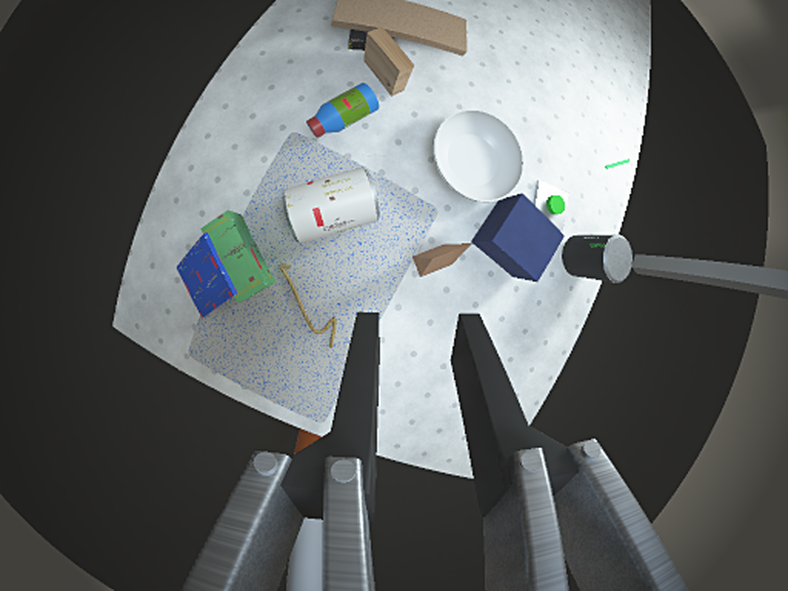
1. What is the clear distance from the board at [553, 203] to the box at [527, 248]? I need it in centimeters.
1.0cm
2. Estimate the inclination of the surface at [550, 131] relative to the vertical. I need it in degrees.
90°
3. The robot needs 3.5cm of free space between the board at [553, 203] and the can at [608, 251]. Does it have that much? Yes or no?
No
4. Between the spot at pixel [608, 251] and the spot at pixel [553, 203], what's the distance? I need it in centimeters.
12.3cm
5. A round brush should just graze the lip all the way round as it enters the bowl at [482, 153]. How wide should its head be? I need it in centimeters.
13.7cm
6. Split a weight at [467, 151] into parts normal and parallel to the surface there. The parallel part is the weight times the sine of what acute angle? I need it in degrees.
0°
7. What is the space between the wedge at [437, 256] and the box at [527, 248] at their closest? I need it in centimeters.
4.1cm
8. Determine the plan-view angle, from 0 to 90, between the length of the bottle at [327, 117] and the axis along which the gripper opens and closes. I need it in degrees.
35°
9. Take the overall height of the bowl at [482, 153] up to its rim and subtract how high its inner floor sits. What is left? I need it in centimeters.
3.3cm
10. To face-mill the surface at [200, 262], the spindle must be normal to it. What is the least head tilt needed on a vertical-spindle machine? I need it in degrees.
33°
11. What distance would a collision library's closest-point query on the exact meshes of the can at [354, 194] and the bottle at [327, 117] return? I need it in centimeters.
6.4cm
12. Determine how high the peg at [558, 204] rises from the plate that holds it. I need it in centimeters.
1.2cm
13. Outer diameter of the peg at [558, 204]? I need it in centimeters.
3.3cm
